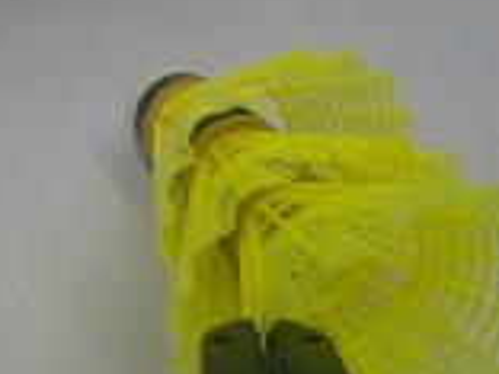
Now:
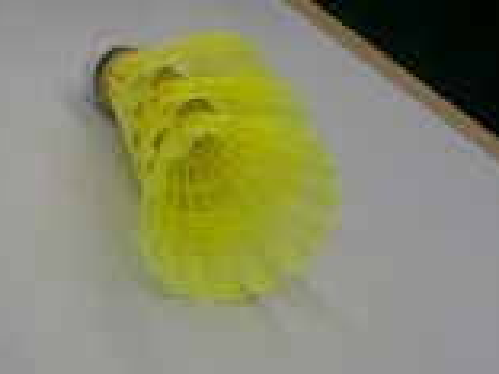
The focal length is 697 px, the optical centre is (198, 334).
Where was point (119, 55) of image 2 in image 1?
[172, 88]
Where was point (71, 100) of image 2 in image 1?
[120, 163]
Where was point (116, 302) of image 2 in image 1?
out of view
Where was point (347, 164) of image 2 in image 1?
out of view
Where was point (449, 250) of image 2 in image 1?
out of view
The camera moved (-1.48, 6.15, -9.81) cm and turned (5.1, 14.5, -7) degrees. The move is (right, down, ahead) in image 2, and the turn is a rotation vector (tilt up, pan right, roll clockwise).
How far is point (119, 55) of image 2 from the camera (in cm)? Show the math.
Match in image 1: (172, 88)
Lens distortion: small
With the camera's turn undone = (172, 88) rotated by (-5.1, -14.5, 7) degrees = (21, 136)
Parallax in x = 21 - 119 = -98 px
Pixels from centre = 21 - 198 = -177 px
Depth = (focal length * move right - pixels from centre * move ahead) / parallax = (697 * (-1.48) - (-177) * (-9.81)) / (-98) = (-1031.56 - 1736.37) / (-98) = -2767.93 / (-98) = 28.2 cm
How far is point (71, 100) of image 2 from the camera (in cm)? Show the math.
Match in image 1: (120, 163)
Lens distortion: small
With the camera's turn undone = (120, 163) rotated by (-5.1, -14.5, 7) degrees = (-45, 200)
Parallax in x = -45 - 71 = -116 px
Pixels from centre = -45 - 198 = -243 px
Depth = (focal length * move right - pixels from centre * move ahead) / parallax = (697 * (-1.48) - (-243) * (-9.81)) / (-116) = (-1031.56 - 2383.83) / (-116) = -3415.39 / (-116) = 29.4 cm
